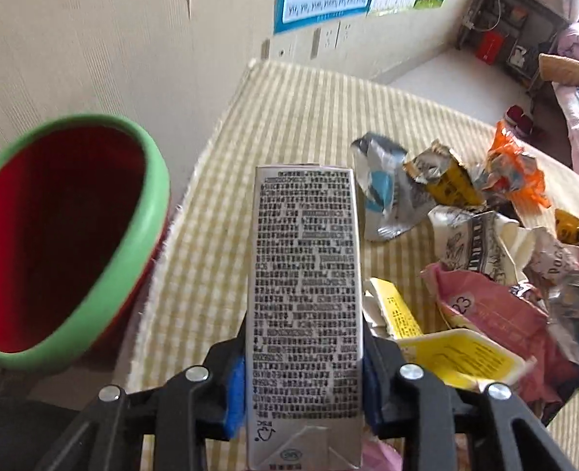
Camera-to-spot at pixel x=223, y=282 range?
Answer:
From where the picture was taken, the spot at pixel x=223, y=282 is about 19.5 cm away.
distance from camera to the spot at pixel x=402, y=260?
Answer:
The camera sees the spot at pixel x=402, y=260 at a depth of 21.5 cm.
Say how far the spot at pixel x=361, y=308 is from the spot at pixel x=402, y=260.
Answer:
The distance from the spot at pixel x=361, y=308 to the spot at pixel x=402, y=260 is 14.0 cm.
How far does the spot at pixel x=243, y=446 lie from the point of view of this shot?
Answer:
Measured from the camera, the spot at pixel x=243, y=446 is 14.3 cm away.
